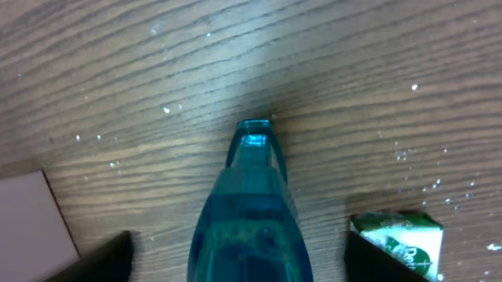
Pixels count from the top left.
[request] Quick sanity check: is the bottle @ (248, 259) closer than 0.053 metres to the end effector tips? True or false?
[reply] true
